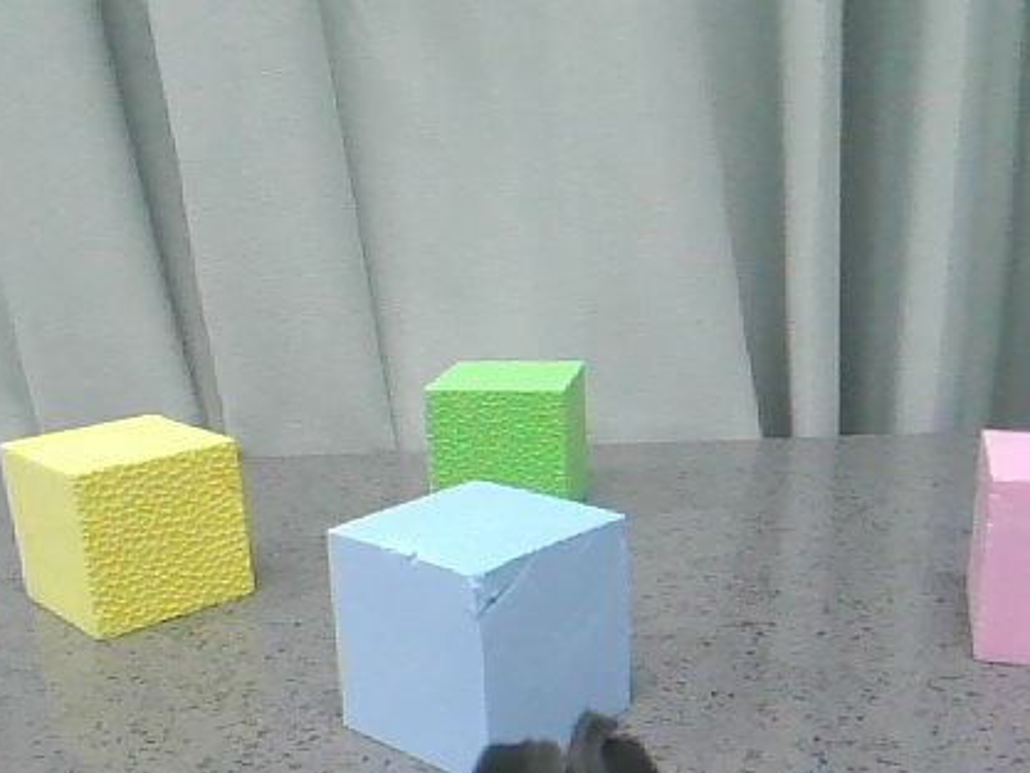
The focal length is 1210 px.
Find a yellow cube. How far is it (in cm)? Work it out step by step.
Location: (127, 507)
Opposite edges: (17, 546), (243, 503)
Span in the image = √((243 - 17)² + (546 - 503)²) = 230 px
Real span ≈ 8.4 cm
Distance = focal length · real span / span in the image = 1210 · 8.4 / 230 = 44.2 cm
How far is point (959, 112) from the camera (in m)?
0.607
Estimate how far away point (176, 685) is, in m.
0.382
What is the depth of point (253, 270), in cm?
61.0
